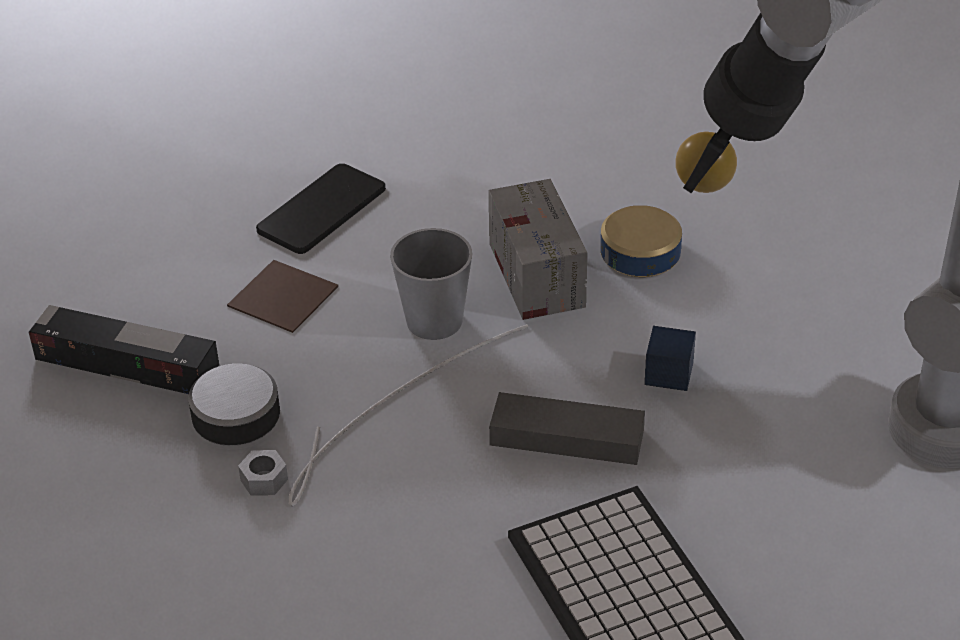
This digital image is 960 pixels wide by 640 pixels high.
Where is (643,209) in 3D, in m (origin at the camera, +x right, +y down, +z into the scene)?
(0.173, -0.117, 1.930)

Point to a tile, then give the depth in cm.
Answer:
(282,296), 188.6 cm

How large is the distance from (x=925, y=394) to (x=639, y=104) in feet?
1.972

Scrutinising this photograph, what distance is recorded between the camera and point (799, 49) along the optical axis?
1562mm

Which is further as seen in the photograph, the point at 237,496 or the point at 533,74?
the point at 533,74

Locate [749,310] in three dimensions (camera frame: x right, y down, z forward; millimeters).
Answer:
(275, -10, 1860)

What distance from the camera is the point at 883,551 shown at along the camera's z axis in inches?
63.67

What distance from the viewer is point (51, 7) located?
2.316 metres

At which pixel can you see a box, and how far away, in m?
(537, 249), 1.822 m

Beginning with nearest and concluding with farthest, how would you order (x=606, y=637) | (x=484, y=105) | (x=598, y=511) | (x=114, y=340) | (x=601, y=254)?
(x=606, y=637)
(x=598, y=511)
(x=114, y=340)
(x=601, y=254)
(x=484, y=105)

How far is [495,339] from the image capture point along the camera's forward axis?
72.11 inches

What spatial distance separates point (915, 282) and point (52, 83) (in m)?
1.041

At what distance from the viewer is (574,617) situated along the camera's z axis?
1550 millimetres

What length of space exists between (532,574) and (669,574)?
4.71 inches

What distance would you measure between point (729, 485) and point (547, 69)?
0.699m

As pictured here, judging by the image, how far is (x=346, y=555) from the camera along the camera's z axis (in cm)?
162.6

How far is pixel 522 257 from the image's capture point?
181.3cm

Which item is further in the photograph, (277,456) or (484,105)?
(484,105)

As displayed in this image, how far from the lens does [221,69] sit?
7.232 feet
